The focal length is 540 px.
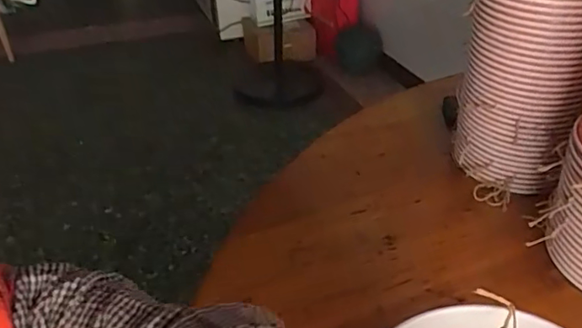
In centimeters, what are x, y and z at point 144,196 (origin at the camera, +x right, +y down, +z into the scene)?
(-49.9, 10.7, 199.2)

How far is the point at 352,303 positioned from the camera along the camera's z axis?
1.769 feet

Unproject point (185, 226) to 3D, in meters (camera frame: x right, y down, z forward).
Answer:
(-0.332, 0.200, 1.843)

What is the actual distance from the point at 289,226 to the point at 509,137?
0.912ft

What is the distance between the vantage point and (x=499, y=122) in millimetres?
604

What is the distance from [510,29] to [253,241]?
0.37 metres

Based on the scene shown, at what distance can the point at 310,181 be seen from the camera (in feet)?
2.21

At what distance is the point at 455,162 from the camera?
27.45 inches

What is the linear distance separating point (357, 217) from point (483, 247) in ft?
0.48

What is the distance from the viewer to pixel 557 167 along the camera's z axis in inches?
20.86

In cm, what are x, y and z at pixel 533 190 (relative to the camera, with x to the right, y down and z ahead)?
(29.5, 3.2, 61.8)

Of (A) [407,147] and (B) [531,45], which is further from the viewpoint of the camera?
(A) [407,147]

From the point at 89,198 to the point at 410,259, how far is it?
5.184 ft

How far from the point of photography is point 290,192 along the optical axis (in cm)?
66.0

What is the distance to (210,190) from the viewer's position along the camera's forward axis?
1.90 metres

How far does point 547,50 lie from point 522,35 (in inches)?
1.23

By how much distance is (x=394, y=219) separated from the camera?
24.02 inches

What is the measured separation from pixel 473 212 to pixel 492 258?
7.7cm

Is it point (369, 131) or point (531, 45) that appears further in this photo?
point (369, 131)

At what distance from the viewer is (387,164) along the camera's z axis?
70.3cm
